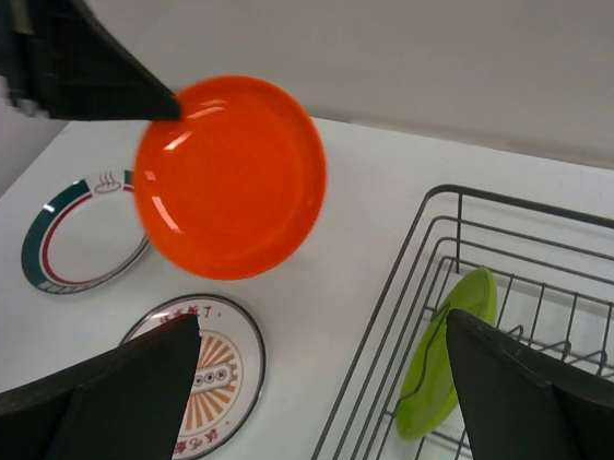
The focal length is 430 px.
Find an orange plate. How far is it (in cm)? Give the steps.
Location: (229, 177)
Endpoints: (229, 77), (229, 279)
Span in pixels = 279 - 77 = 202 px
Actual span ~ 14.4 cm
Distance from the camera = focal length * actual span / span in pixels = 430 * 14.4 / 202 = 30.7 cm
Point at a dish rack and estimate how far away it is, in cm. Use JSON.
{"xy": [591, 284], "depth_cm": 43.2}
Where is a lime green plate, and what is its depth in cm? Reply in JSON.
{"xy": [428, 393], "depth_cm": 32.5}
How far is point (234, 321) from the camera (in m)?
0.475
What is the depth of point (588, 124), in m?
0.466
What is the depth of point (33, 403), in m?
0.074
